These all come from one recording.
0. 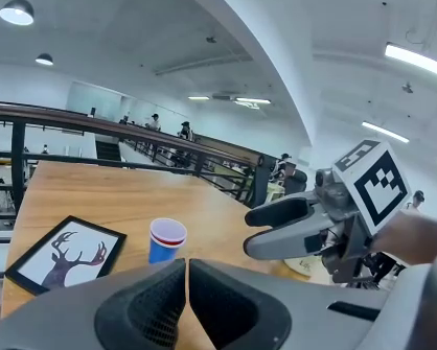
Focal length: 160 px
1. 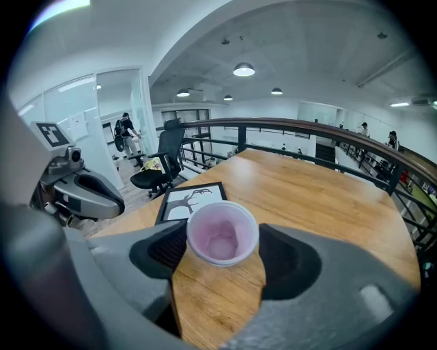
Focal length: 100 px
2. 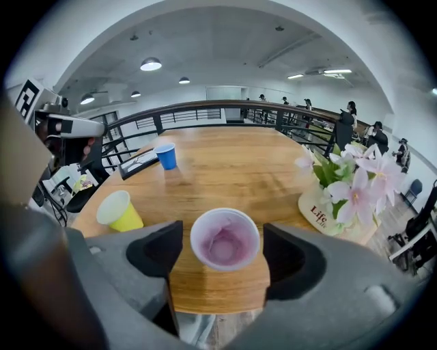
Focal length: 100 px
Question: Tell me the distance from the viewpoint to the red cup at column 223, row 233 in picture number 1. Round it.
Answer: Relative to the camera, the red cup at column 223, row 233 in picture number 1 sits at a depth of 11 cm.

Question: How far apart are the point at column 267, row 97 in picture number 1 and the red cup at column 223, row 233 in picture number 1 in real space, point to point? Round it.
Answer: The 3D distance between the point at column 267, row 97 in picture number 1 and the red cup at column 223, row 233 in picture number 1 comes to 600 cm.

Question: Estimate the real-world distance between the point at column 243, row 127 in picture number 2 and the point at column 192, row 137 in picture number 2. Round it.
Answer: From the point at column 243, row 127 in picture number 2 to the point at column 192, row 137 in picture number 2 it is 44 cm.

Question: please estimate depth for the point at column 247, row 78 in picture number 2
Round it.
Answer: From the lens, the point at column 247, row 78 in picture number 2 is about 417 cm away.

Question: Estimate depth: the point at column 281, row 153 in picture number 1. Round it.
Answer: Measured from the camera, the point at column 281, row 153 in picture number 1 is 68 cm away.

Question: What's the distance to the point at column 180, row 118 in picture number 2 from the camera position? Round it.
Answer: The point at column 180, row 118 in picture number 2 has a depth from the camera of 532 cm.

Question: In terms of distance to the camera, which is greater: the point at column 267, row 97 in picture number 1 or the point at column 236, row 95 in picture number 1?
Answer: Comparing the point at column 236, row 95 in picture number 1 and the point at column 267, row 97 in picture number 1, the more distant object is the point at column 236, row 95 in picture number 1.

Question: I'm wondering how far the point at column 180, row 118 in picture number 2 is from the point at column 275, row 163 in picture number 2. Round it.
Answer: The estimated distance from the point at column 180, row 118 in picture number 2 to the point at column 275, row 163 in picture number 2 is 632 cm.

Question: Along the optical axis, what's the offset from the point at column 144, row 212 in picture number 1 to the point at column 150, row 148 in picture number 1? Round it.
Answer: The additional distance from the camera to the point at column 150, row 148 in picture number 1, beyond the point at column 144, row 212 in picture number 1, is 193 cm.

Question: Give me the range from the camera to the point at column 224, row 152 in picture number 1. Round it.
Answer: The image puts the point at column 224, row 152 in picture number 1 at a depth of 538 cm.

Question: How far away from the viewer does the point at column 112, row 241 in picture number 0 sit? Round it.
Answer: The point at column 112, row 241 in picture number 0 appears at a camera distance of 27 cm.

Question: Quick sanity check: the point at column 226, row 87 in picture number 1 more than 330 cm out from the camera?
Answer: yep

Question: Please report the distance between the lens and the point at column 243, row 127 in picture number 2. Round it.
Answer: The camera is separated from the point at column 243, row 127 in picture number 2 by 83 cm.

